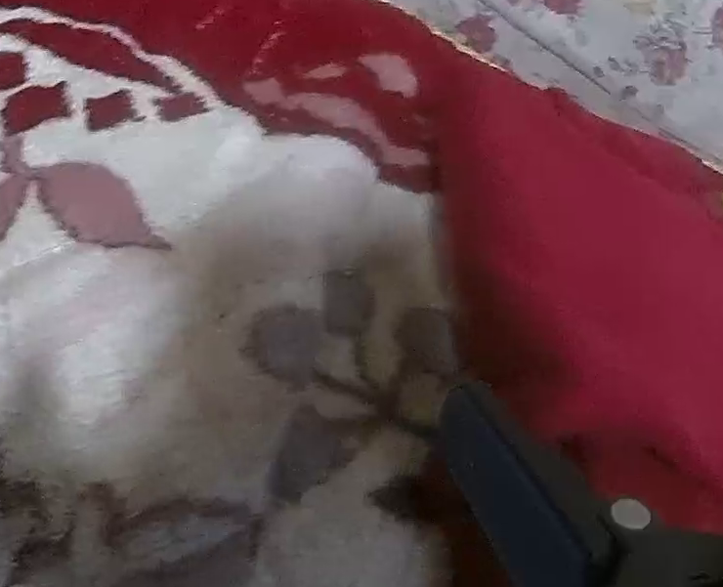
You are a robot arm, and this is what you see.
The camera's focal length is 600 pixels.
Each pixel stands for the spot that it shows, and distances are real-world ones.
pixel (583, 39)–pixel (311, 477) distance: 270 mm
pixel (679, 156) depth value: 286 mm
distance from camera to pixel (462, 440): 112 mm
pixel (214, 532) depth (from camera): 129 mm
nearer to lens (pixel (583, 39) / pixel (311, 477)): pixel (311, 477)
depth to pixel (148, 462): 135 mm
